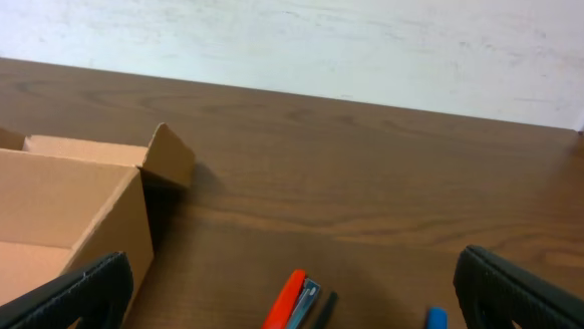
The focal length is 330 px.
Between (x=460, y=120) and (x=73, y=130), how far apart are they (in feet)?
2.092

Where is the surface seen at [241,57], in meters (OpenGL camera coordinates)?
(-0.088, 0.186, -0.560)

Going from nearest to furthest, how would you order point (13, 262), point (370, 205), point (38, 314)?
point (38, 314) < point (13, 262) < point (370, 205)

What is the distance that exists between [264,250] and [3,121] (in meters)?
0.405

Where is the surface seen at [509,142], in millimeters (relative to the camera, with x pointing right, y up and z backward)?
(374, 37, -562)

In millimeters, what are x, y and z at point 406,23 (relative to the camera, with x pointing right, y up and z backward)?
(191, 235, -537)

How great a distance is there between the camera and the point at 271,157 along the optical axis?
0.437m

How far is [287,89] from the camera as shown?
60.5cm

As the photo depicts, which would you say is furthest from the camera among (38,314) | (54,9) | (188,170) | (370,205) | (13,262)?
(54,9)

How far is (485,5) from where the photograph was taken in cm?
52.0

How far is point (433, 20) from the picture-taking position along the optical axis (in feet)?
1.752

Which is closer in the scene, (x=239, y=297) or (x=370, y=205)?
(x=239, y=297)

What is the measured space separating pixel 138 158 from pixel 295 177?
185 millimetres

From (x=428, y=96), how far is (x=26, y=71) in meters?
0.731

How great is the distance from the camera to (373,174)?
0.436 m

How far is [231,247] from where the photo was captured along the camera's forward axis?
1.009ft

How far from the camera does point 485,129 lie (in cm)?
59.3

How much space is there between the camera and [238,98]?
571 mm

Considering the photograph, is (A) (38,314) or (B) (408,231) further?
(B) (408,231)

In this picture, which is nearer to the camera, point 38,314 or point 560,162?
point 38,314

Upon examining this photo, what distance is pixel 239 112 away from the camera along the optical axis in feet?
1.734

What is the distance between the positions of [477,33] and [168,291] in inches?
23.45

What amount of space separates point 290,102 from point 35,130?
1.248ft
